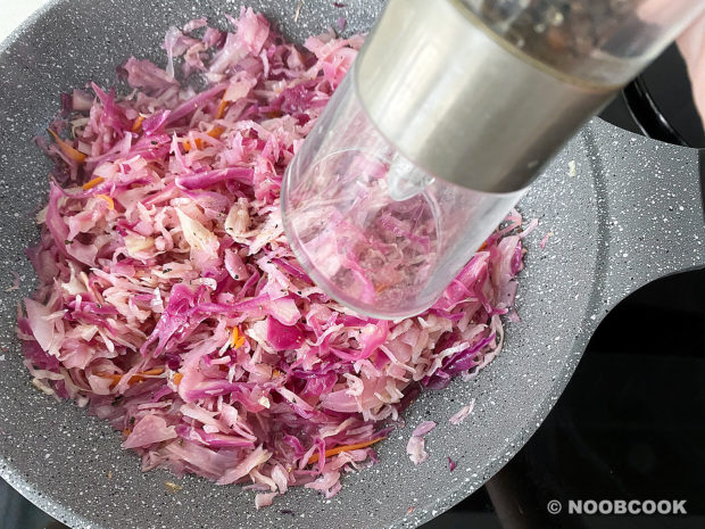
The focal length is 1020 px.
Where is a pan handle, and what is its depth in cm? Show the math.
Pixel: (645, 208)
Endpoints: (638, 135), (649, 281)
Span in the image = sqrt((649 - 638)**2 + (281 - 135)**2) = 146 px
True span ~ 6.0 cm
Distance from the camera = focal length * true span / span in the image = 1020 * 6.0 / 146 = 41.9 cm
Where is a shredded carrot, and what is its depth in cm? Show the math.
Pixel: (345, 448)
Endpoints: (308, 460), (386, 437)
Span in the image = sqrt((386 - 308)**2 + (460 - 437)**2) = 81 px
True span ~ 3.4 cm
Distance from the camera = focal length * true span / span in the image = 1020 * 3.4 / 81 = 42.8 cm
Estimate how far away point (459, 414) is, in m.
0.431
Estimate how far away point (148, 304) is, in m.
0.435
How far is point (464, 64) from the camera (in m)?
0.290
